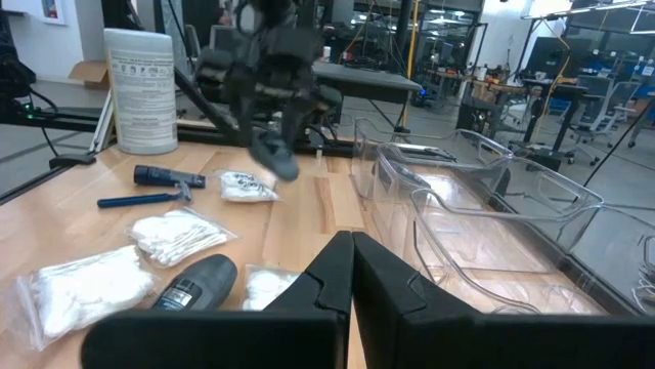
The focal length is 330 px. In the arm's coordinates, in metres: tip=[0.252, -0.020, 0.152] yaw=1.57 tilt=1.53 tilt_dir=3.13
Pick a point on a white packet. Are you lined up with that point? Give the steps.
White packet: at (171, 236)
Going straight down, the gripper lands: below the image
Error right in the image ≈ -0.160 m
Error up in the image ≈ 0.219 m
Image right, in the arm's axes = (cos(yaw), sin(yaw)) = (cos(1.57), sin(1.57)) = (0.001, 1.000)
Image up, in the arm's axes = (-sin(yaw), cos(yaw)) = (-1.000, 0.001)
Move = error right * image right + error up * image up = -0.160 * (0.001, 1.000) + 0.219 * (-1.000, 0.001) = (-0.219, -0.160) m
New position = tip + move = (0.252, -0.020) + (-0.219, -0.160) = (0.033, -0.180) m
Length of the move = sqrt((-0.219)^2 + (-0.160)^2) = 0.271 m
Lined up (within 0.02 m)? 0.271 >= 0.02, so no
